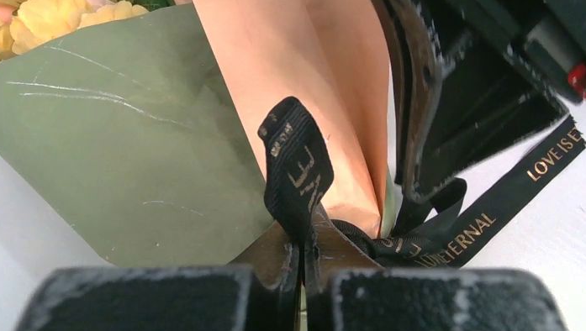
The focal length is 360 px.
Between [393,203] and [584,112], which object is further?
[584,112]

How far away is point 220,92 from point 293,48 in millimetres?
49

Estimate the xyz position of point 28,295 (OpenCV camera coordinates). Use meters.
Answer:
(-0.167, 0.082, 0.234)

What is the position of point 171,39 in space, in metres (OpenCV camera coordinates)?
(-0.073, -0.075, 0.217)

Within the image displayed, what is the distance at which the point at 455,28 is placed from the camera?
11.9 cm

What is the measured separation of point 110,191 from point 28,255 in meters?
0.107

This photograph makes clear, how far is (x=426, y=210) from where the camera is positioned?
0.186 meters

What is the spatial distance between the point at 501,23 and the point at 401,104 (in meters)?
0.056

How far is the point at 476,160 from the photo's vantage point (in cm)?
16.9

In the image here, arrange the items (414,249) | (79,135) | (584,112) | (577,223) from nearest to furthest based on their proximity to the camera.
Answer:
(414,249), (79,135), (577,223), (584,112)

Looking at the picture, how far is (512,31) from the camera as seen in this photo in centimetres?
11.7

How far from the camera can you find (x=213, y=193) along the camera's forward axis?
7.13 inches

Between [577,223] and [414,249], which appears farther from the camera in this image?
[577,223]

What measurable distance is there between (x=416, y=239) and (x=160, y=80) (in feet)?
0.537

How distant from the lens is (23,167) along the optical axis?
0.207 m

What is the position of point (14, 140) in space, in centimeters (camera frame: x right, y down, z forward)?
(-15.7, -1.4, 20.8)

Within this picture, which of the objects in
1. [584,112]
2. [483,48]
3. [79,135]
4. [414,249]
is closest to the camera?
[483,48]

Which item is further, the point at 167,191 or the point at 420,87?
the point at 167,191

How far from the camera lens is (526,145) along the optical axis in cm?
27.3

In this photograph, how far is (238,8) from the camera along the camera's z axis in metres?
0.181

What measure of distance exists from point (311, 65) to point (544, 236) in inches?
7.90

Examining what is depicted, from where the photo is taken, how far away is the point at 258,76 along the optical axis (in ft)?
0.590
